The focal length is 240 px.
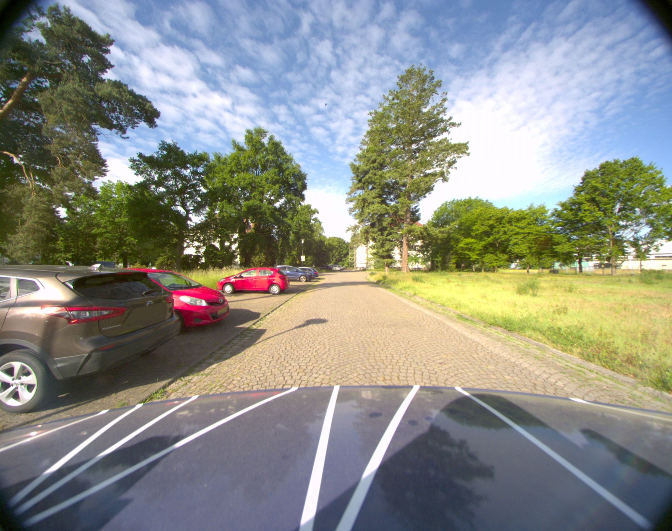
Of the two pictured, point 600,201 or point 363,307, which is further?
point 600,201

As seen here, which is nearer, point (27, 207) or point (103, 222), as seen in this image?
point (27, 207)

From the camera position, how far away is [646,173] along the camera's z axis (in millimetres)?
21594

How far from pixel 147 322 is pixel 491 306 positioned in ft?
34.5

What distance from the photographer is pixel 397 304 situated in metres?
10.1

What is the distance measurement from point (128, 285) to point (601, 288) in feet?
70.8

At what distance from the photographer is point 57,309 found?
260cm

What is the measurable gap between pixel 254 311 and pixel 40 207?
1984cm

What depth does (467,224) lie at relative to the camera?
127 feet

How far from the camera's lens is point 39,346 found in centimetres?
244

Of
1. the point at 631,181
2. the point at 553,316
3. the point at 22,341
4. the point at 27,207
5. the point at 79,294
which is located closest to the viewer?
the point at 22,341

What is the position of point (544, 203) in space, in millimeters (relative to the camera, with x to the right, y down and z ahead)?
(28996, -9072, 32997)

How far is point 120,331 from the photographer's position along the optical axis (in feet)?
10.2

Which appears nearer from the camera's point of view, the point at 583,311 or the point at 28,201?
the point at 583,311

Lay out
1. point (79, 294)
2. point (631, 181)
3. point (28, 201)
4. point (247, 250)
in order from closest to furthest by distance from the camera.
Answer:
point (79, 294), point (28, 201), point (631, 181), point (247, 250)

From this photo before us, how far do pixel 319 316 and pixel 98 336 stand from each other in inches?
213

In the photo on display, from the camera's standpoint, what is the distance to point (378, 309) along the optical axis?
8.78 metres

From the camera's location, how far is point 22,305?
2.45 metres

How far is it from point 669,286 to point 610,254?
345 inches

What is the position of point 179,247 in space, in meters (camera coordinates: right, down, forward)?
(-21.25, -2.76, 31.78)

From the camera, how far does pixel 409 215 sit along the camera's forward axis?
33875 millimetres

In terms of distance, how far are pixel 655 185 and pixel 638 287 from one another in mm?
14125

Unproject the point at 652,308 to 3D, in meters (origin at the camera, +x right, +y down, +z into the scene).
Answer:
(11.25, 1.43, 8.41)
